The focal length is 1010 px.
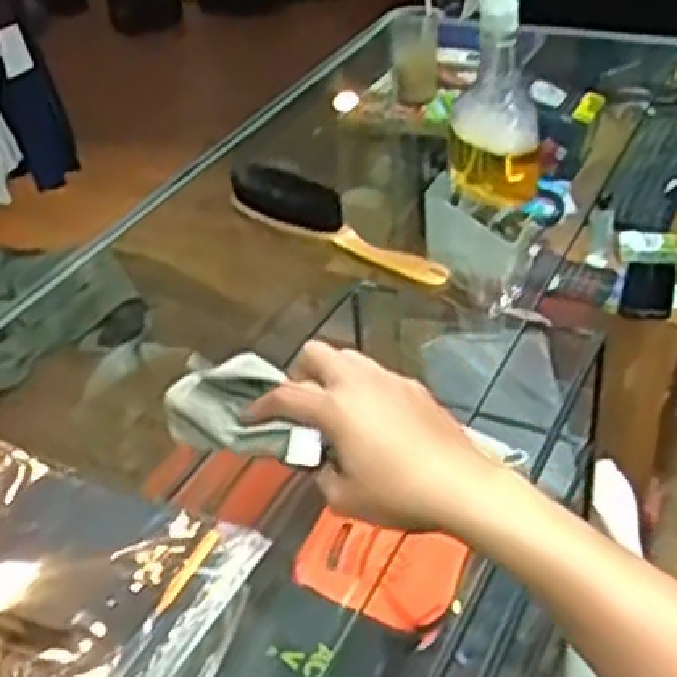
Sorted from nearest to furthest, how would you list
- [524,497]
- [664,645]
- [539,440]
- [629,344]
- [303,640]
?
[664,645]
[524,497]
[303,640]
[539,440]
[629,344]

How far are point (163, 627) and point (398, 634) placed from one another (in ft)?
2.644

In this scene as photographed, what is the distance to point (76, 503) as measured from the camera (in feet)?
1.834

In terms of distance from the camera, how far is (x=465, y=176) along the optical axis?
90.7 cm

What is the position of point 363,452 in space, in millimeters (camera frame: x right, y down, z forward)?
(14, 64, 566)

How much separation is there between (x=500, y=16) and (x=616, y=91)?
1.222m

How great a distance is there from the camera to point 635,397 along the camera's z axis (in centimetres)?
158.0

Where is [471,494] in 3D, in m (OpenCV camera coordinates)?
(0.072, 0.085, 0.551)

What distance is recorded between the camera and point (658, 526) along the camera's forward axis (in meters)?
2.099

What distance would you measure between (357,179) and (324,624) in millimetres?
684

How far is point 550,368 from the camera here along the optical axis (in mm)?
1522

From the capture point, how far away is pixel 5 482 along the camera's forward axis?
56.9cm

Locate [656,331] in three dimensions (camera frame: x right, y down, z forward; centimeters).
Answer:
(46.1, -1.0, 146.7)

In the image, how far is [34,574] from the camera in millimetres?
510

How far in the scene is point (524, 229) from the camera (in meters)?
1.508

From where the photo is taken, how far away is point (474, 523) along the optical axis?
546 millimetres

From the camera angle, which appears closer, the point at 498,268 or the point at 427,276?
the point at 427,276

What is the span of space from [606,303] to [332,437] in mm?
986

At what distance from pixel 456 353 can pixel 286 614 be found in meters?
0.507

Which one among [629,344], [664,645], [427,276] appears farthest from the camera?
[629,344]

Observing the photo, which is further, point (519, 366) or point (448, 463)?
point (519, 366)

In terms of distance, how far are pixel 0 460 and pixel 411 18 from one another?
98.6cm

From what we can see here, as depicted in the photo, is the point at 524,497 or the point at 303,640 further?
the point at 303,640
